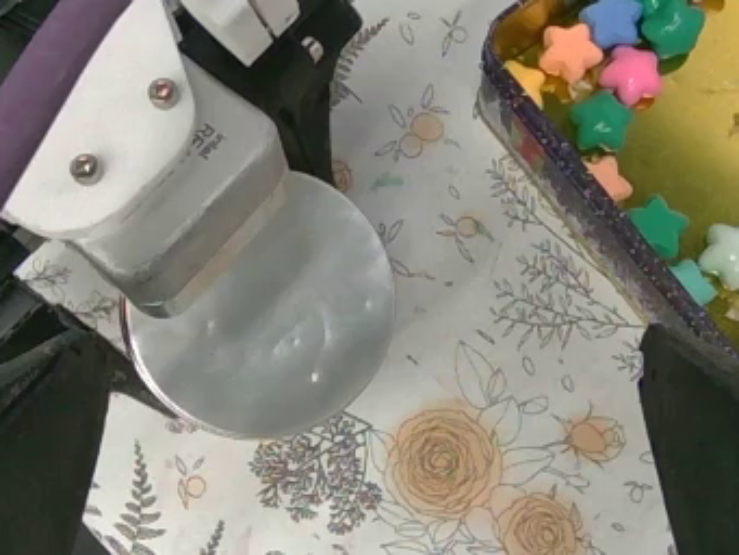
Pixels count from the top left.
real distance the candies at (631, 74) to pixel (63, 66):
276 mm
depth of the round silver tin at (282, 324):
283 mm
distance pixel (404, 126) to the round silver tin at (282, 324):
120 mm
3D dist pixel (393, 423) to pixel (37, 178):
205 mm
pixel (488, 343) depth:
351 mm
